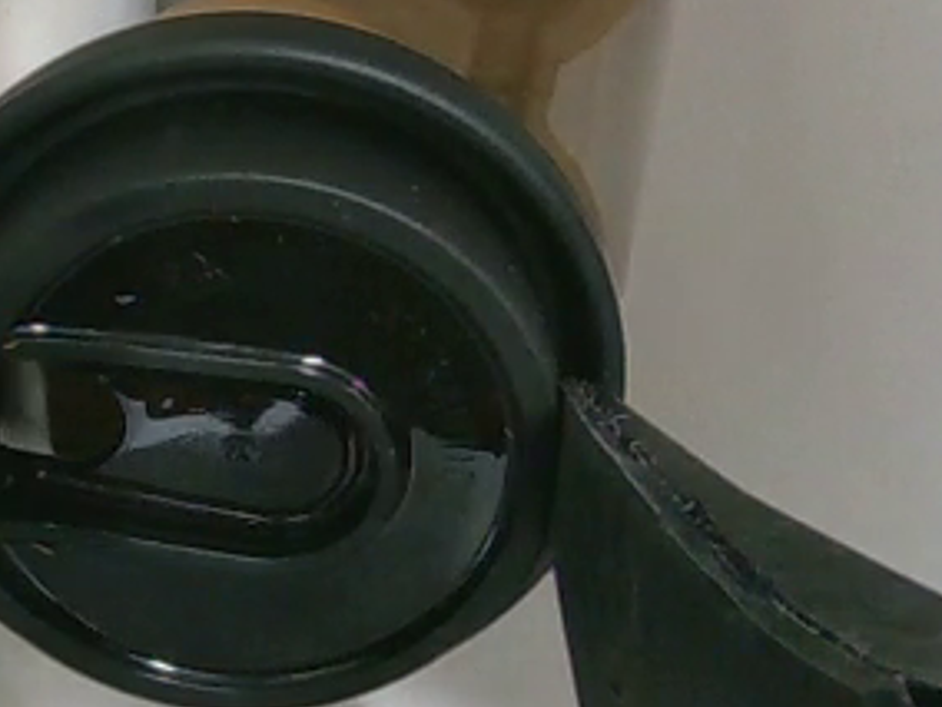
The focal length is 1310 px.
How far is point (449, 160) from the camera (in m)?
0.141
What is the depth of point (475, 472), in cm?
14.1
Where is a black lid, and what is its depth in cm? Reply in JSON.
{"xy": [243, 297], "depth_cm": 13.7}
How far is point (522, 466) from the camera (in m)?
0.140
